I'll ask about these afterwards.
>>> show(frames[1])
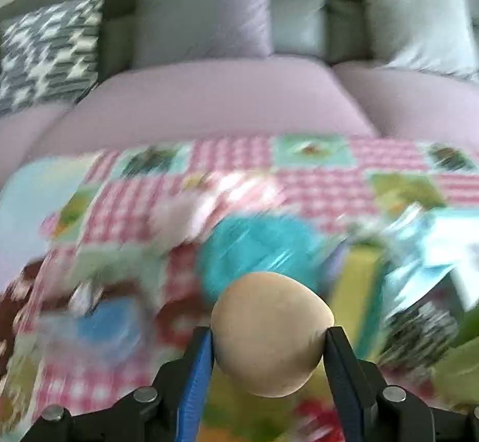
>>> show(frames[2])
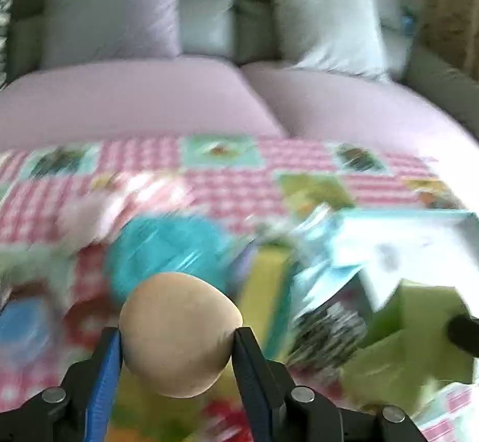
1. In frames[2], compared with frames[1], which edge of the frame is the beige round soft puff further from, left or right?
Right
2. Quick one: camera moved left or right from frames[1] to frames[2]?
Right
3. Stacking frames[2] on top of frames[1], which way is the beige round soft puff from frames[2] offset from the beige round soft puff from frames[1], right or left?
Left
